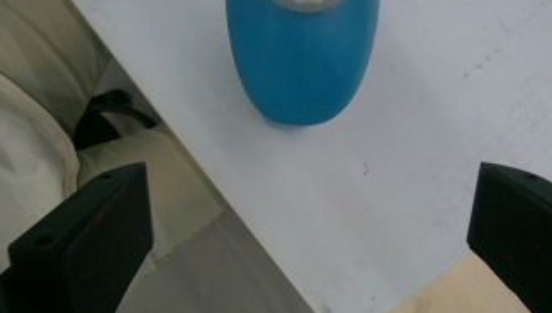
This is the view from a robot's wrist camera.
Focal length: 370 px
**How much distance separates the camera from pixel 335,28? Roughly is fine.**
About 4 inches

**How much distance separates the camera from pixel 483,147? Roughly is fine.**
About 11 inches

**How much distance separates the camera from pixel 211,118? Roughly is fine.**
About 11 inches

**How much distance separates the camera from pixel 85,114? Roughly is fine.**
About 21 inches

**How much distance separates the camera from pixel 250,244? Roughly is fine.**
About 39 inches

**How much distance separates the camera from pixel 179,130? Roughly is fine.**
About 11 inches

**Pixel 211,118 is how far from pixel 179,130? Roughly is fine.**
About 1 inch

